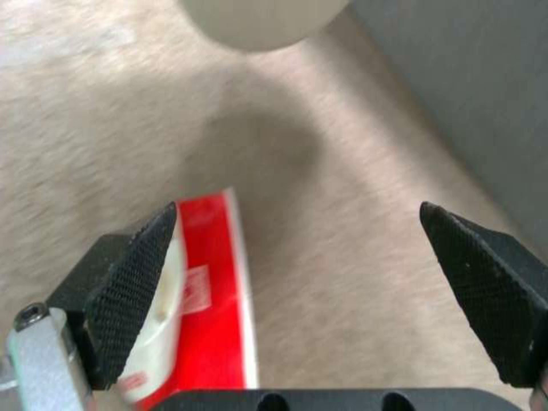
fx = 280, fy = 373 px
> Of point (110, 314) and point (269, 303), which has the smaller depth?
point (110, 314)
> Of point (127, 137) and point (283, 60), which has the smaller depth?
point (127, 137)
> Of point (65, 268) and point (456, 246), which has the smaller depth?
point (456, 246)
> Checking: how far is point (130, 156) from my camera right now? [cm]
31.0
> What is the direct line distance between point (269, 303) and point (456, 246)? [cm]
18.7
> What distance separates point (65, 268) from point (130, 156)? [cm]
11.0
